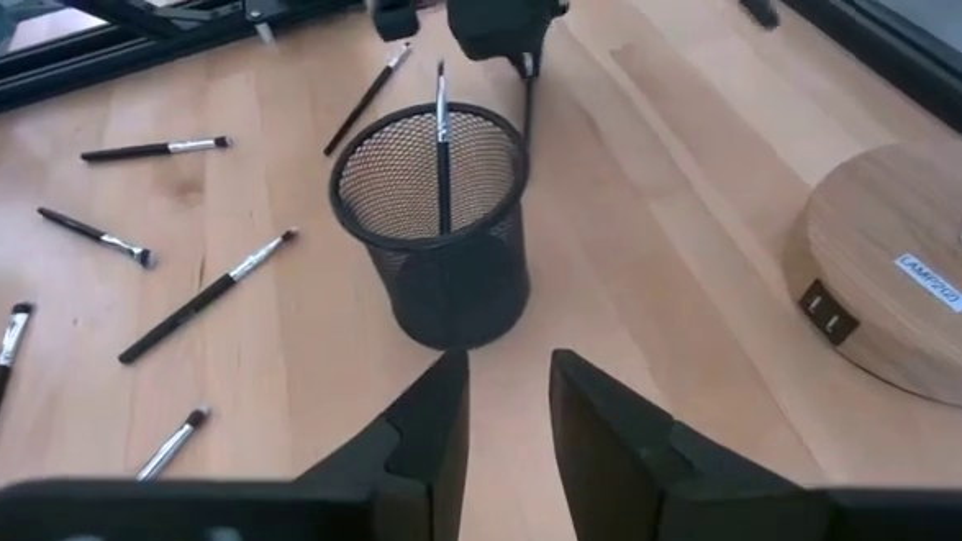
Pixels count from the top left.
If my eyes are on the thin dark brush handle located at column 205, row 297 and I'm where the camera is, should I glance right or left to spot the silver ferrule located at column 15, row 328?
left
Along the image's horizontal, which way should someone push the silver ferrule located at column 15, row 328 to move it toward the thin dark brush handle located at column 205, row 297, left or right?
right
